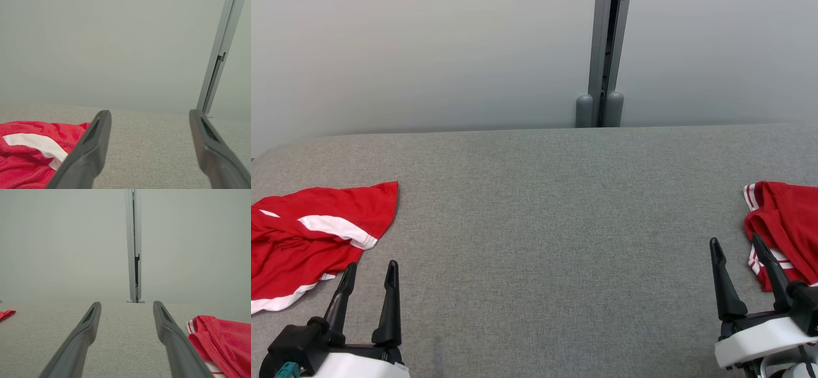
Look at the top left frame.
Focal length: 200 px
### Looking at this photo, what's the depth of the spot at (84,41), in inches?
27.4 in

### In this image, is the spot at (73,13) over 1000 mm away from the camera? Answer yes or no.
no

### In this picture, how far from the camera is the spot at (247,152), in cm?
34.0 cm

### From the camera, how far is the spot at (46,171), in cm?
27.0 cm

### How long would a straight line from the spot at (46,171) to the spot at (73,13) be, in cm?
53.6 cm

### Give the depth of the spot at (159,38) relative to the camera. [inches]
26.9 in

